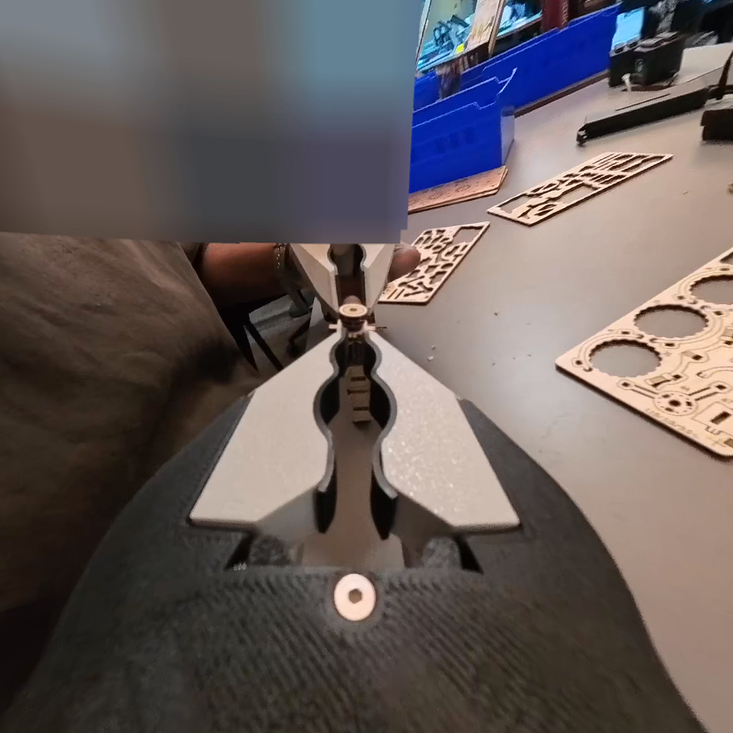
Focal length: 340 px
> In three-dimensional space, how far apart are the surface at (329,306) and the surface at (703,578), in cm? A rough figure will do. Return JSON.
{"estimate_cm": 19}
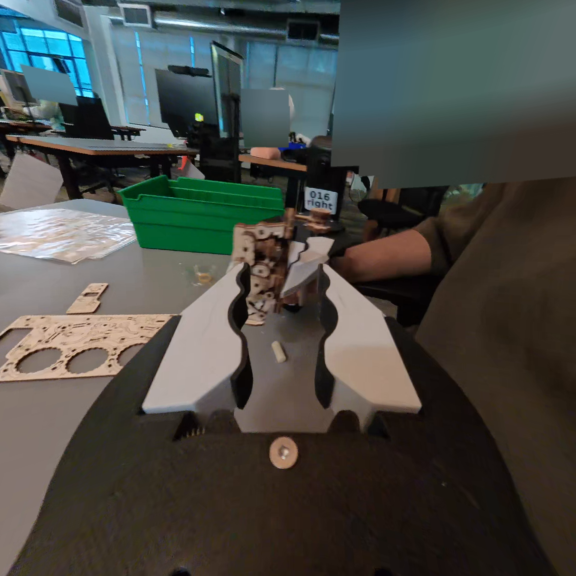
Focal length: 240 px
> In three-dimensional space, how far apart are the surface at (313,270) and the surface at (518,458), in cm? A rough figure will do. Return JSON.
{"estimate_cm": 18}
